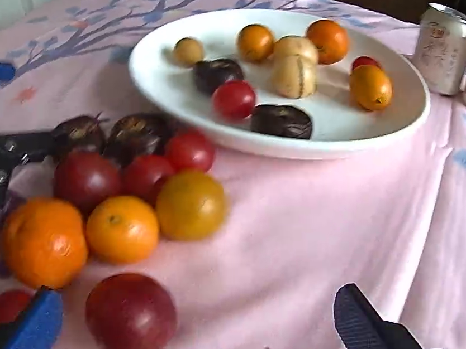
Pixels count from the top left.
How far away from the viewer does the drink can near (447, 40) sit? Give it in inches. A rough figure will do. Around 10 inches.
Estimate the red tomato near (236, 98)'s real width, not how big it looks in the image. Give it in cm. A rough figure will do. Around 3 centimeters.
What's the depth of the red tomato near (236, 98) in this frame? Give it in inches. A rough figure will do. Around 9 inches.
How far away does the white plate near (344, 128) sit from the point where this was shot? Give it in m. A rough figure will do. Around 0.24 meters.
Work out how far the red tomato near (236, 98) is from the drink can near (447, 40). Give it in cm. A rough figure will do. Around 24 centimeters.
